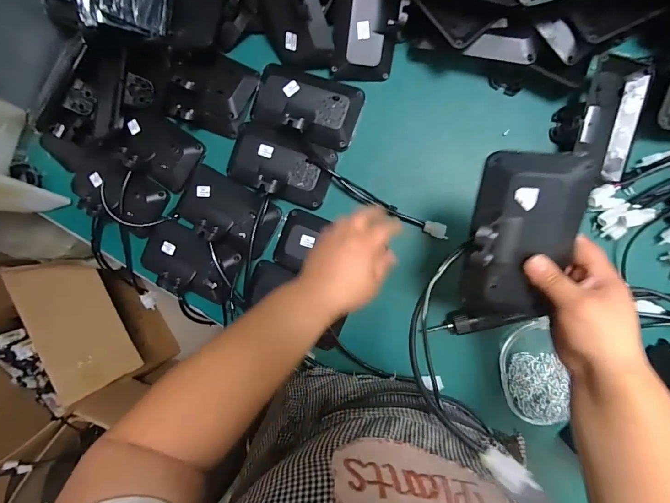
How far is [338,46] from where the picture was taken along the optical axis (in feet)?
1.598

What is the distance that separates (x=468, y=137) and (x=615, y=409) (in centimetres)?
37.3

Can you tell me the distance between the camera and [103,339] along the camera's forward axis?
42.82 inches

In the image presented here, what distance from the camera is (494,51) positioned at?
462mm

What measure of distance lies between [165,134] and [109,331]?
33.79 inches

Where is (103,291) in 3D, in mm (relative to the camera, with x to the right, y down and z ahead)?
(-749, 130, 1095)

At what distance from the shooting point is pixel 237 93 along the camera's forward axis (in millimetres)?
520

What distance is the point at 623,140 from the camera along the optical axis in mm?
479

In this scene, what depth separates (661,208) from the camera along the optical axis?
0.481 metres

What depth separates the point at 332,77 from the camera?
52.4cm

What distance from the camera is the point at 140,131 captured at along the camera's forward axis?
0.542m

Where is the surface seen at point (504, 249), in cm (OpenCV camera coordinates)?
(15.6, -0.2, 33.0)

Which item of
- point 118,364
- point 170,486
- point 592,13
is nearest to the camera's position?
point 170,486

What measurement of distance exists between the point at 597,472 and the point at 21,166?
0.876 metres

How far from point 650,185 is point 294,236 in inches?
19.18

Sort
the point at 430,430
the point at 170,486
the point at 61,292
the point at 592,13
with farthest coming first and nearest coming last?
the point at 61,292, the point at 592,13, the point at 430,430, the point at 170,486

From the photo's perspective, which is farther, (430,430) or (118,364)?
(118,364)

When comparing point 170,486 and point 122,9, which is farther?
point 122,9

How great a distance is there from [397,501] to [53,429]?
48.50 inches

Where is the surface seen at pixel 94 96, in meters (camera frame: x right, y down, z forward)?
(-0.384, -0.246, 0.543)

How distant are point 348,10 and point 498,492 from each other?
1.825ft

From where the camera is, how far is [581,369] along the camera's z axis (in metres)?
0.316

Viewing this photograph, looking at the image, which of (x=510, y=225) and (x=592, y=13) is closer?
(x=510, y=225)
